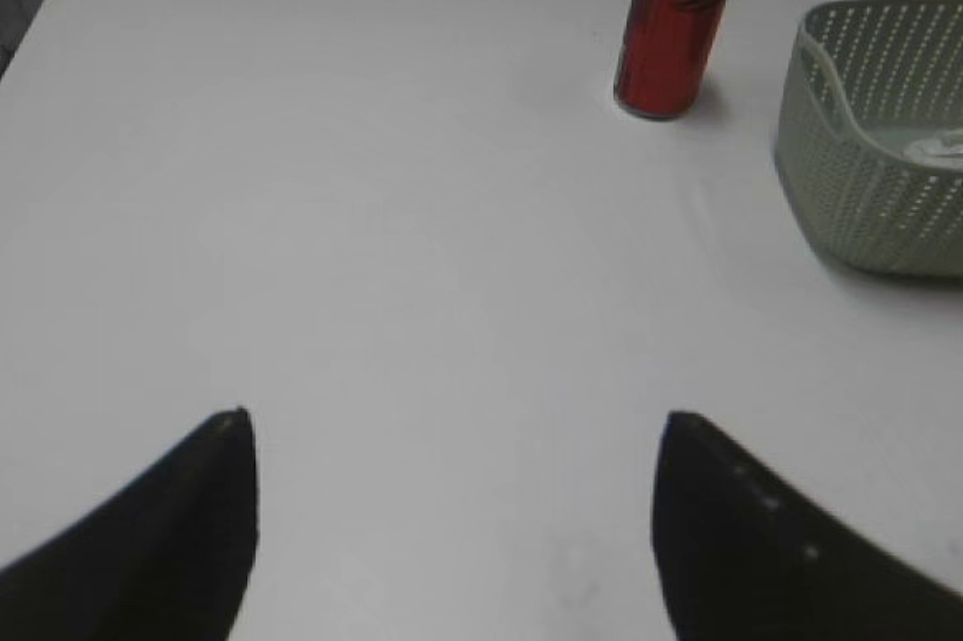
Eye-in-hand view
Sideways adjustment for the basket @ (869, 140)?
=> 21.1 cm to the right, more or less.
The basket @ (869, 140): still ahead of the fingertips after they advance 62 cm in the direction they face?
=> No.
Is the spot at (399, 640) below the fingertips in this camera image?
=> Yes.
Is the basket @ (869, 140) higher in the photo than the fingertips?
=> Yes.
